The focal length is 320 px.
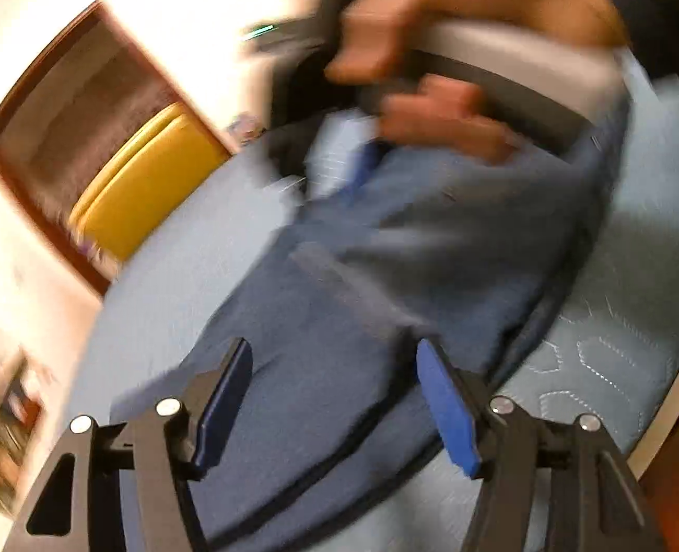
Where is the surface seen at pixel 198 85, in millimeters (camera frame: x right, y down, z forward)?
(-984, -1316, 1800)

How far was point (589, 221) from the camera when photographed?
16.2 cm

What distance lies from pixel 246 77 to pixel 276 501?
2.385 m

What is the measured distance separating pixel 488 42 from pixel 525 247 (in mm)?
131

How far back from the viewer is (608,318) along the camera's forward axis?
0.128 m

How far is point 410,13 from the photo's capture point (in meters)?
0.091

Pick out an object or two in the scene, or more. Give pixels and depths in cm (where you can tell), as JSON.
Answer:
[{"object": "light blue quilted bed", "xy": [614, 336]}, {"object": "yellow chair", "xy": [144, 185], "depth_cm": 135.4}]

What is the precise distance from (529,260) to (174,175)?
1.649 metres

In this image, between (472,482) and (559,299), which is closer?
(472,482)

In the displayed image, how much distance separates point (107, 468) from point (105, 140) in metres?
3.645

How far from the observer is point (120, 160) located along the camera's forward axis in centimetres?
125.6

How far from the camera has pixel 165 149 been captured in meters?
1.330

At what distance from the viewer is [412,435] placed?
15.4 centimetres

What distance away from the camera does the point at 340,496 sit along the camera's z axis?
148 mm

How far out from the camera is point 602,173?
0.172 m

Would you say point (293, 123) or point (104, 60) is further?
point (104, 60)

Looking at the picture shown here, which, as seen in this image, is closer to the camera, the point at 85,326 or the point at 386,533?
the point at 386,533

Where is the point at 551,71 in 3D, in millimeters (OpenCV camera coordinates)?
(75, -70, 78)
